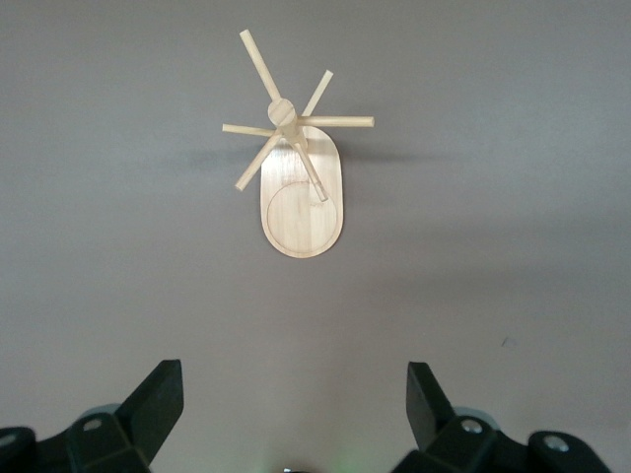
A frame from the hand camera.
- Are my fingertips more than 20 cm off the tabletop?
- Yes
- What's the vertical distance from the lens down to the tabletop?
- The camera is at 64.9 cm.
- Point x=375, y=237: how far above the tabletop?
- It's 0.0 cm up.
